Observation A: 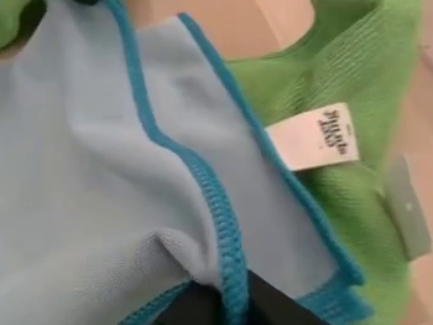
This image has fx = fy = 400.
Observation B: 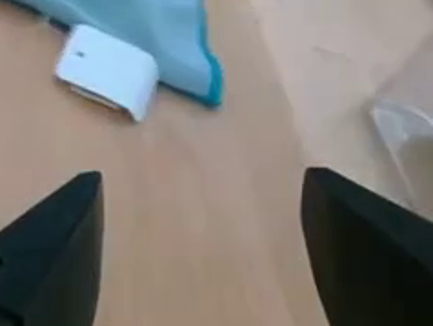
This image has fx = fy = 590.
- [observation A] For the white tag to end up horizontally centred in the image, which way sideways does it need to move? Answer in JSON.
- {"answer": "left"}
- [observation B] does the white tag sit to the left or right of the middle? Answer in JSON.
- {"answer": "left"}
